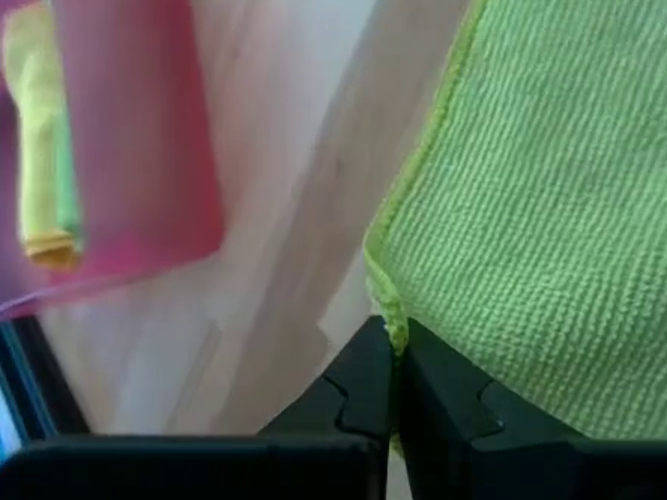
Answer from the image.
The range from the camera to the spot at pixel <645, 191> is 112 mm.
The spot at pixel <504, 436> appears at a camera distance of 57 mm.
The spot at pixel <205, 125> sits 243 mm from the camera.
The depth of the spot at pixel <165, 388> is 283 mm.
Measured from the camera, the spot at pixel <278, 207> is 210 mm away.
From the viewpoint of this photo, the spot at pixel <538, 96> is 129 mm away.
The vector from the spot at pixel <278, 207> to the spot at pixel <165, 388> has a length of 142 mm.
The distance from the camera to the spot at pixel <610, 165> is 118 mm.
